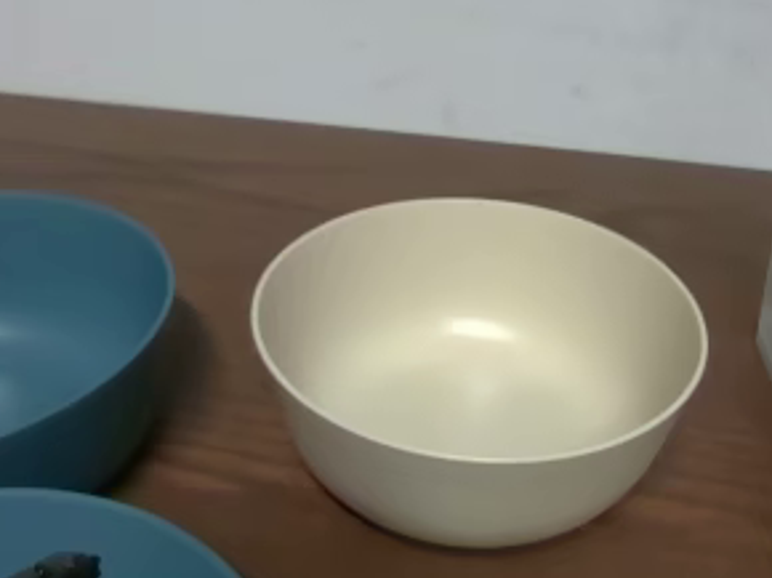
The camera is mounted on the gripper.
Do you know how wide the cream bowl near (480, 336) is (m)?
around 0.155 meters

Estimate the distance between the camera and the cream bowl near (480, 336). In m, please.
around 0.399 meters

